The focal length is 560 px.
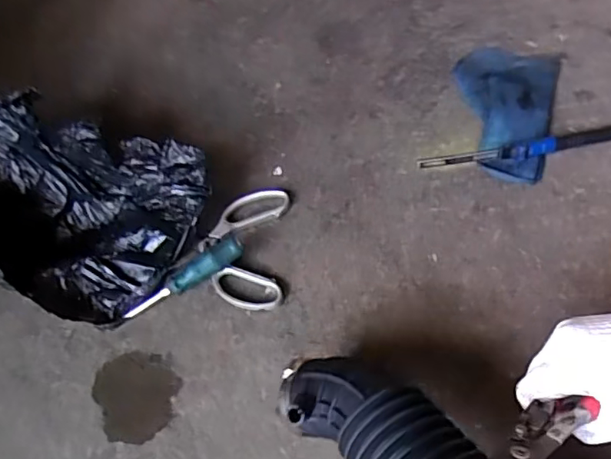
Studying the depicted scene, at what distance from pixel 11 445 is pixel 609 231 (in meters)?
0.719

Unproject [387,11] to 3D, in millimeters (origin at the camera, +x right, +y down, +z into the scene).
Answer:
(145, -367, 987)

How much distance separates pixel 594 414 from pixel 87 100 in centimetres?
83.4

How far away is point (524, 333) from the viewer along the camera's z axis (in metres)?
0.581

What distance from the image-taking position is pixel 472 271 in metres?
0.638

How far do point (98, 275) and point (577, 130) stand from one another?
25.82 inches

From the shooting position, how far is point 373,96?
2.798 feet

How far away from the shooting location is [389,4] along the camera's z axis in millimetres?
1002

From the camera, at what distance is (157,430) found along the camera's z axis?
58.4cm

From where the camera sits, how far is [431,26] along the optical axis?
94.5cm

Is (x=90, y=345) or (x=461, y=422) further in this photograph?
(x=90, y=345)

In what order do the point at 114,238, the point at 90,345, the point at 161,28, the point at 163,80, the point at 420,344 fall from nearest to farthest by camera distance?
the point at 420,344 → the point at 90,345 → the point at 114,238 → the point at 163,80 → the point at 161,28

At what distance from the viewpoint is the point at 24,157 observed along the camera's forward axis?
78.2 centimetres

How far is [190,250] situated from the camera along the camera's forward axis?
0.701m

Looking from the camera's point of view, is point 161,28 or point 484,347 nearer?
point 484,347

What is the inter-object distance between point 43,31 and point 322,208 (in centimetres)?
66.7

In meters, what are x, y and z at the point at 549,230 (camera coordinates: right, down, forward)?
(0.301, 0.001, 0.658)

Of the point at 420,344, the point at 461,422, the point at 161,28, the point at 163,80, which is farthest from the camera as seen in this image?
the point at 161,28

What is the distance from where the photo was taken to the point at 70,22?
41.86 inches

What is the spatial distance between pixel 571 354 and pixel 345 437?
19.5 cm

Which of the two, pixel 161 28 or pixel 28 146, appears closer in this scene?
pixel 28 146

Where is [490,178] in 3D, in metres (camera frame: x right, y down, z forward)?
(0.243, -0.065, 0.712)

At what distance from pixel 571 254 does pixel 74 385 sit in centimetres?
59.1
